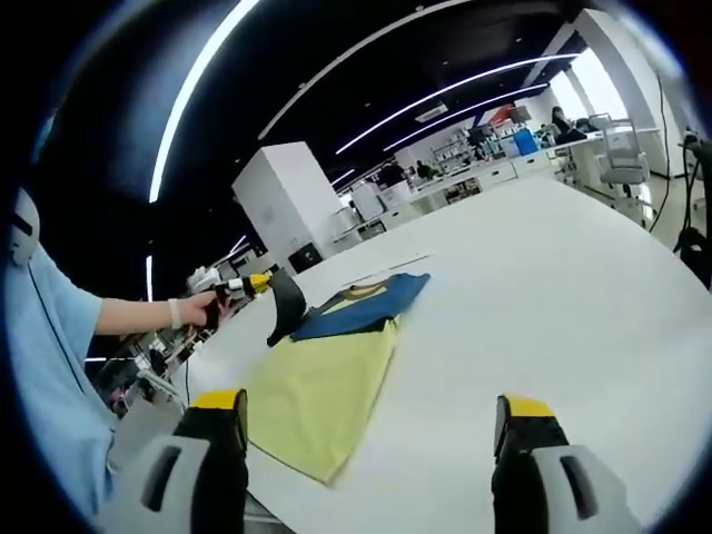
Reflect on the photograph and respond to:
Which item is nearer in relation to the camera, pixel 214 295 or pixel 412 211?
pixel 214 295

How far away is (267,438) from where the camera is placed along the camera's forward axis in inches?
9.41

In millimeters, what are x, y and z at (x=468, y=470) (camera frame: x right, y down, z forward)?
(69, 127, 114)

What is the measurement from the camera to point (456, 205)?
95.6 cm

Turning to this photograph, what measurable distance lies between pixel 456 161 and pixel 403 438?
249.62 inches

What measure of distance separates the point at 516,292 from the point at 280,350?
47.2cm

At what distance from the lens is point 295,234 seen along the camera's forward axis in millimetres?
2977

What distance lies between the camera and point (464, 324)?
0.865ft

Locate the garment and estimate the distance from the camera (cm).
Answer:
[329, 373], 31.7 cm

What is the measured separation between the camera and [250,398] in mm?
357

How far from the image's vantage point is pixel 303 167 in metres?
3.045

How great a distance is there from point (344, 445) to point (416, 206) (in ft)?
8.428

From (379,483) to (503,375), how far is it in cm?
13.8

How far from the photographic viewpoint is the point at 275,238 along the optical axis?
3.167 metres

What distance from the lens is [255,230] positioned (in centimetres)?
326.5

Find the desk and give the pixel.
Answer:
(579, 289)

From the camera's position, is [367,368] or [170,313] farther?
[170,313]

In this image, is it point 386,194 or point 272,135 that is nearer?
point 386,194

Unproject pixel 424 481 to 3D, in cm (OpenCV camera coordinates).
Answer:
(4.0, 14.1, 12.2)
